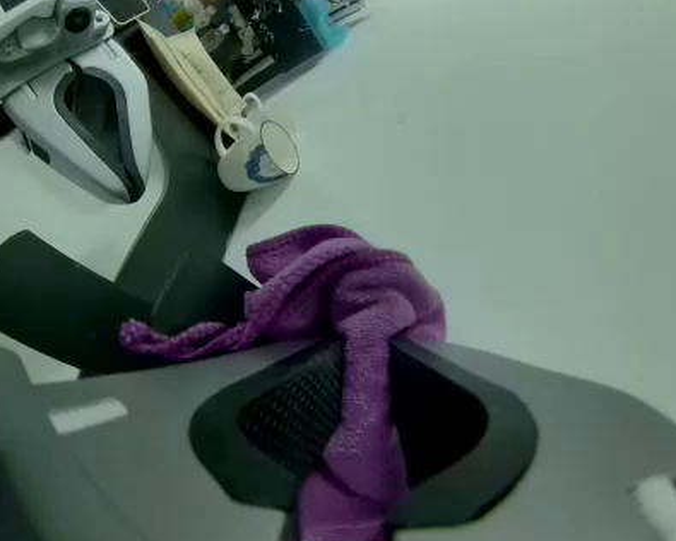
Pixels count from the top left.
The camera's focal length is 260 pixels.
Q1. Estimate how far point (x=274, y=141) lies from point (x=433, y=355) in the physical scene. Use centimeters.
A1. 30.7 cm

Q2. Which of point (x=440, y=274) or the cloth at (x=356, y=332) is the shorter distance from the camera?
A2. the cloth at (x=356, y=332)

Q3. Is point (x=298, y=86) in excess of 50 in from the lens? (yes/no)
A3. no

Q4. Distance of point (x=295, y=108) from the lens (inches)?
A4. 18.6 in

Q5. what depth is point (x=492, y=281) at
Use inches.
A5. 5.8 in

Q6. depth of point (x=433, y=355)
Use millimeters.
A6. 87 mm

